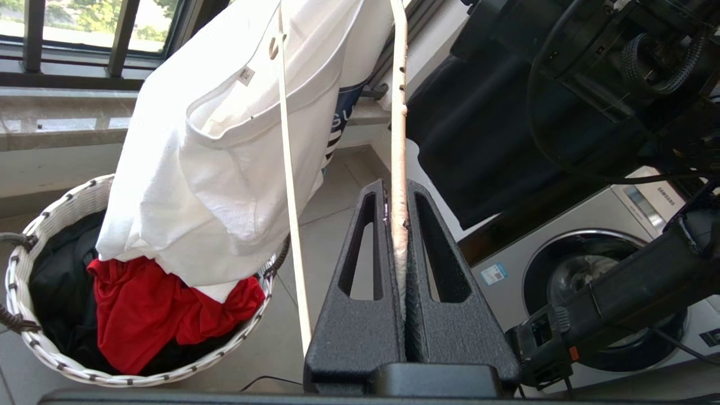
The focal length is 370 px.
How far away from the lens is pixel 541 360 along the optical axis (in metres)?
0.54

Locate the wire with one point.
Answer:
(399, 141)

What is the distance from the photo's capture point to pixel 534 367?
0.55 metres

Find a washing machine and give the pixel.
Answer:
(591, 270)
